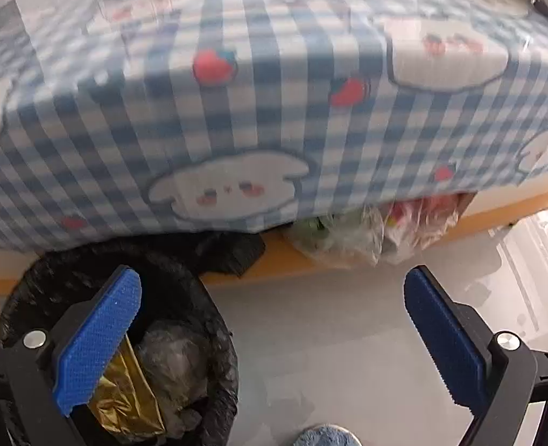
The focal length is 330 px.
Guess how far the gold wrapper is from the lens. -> 35 cm
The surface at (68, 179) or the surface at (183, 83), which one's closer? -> The surface at (183, 83)
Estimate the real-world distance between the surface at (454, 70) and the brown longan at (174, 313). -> I don't see any brown longan in this image.
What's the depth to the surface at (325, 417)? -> 46 cm
